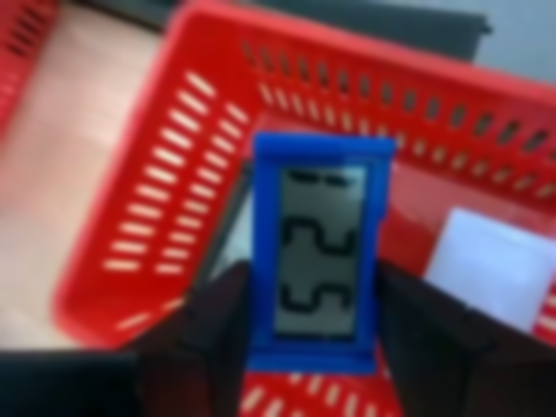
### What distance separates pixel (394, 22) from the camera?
15.7 centimetres, roughly.

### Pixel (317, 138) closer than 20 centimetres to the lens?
yes

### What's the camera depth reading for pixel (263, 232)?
9.2 centimetres or so.

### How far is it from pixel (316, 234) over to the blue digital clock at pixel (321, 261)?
About 0.7 centimetres.

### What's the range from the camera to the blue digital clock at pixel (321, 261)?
Its depth is about 9.3 centimetres.

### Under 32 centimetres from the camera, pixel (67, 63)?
yes

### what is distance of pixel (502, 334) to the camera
6.4 centimetres.

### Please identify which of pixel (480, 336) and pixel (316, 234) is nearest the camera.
Pixel (480, 336).

